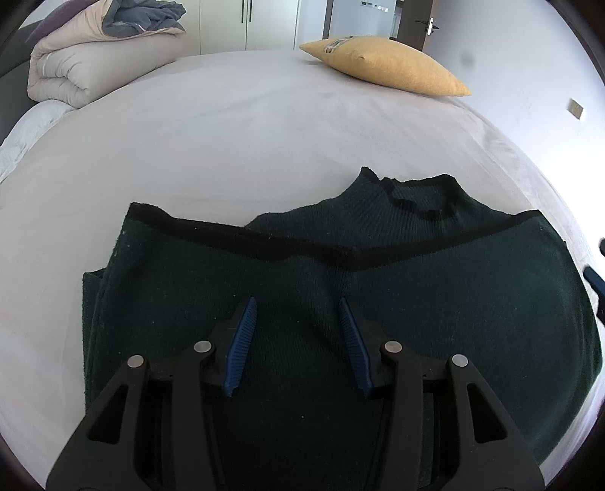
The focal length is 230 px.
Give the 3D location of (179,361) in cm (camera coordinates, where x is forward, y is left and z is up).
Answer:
(6.6, 4.1, -4.1)

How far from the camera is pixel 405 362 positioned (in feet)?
0.214

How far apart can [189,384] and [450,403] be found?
82 mm

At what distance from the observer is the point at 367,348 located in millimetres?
75

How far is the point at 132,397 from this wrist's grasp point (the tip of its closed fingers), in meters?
0.099

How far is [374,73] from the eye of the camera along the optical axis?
1.352 ft

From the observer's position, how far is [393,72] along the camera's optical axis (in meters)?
0.411

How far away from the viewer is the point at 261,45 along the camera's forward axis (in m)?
1.307

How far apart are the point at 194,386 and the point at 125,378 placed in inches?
1.06

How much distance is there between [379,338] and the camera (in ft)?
0.266

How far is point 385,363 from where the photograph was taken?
0.069 meters

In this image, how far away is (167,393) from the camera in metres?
0.061

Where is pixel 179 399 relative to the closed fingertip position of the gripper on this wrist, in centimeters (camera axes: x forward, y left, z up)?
(-8.0, 3.4, -1.1)

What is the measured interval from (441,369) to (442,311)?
69 millimetres

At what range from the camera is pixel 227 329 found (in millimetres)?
87

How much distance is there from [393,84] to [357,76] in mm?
91

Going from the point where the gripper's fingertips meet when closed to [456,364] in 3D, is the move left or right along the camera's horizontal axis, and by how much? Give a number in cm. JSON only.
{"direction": "right", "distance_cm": 5.6}

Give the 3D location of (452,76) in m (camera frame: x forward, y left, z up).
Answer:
(0.439, -0.461, 0.494)

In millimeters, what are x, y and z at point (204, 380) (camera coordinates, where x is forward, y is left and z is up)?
(64, 31, -46)
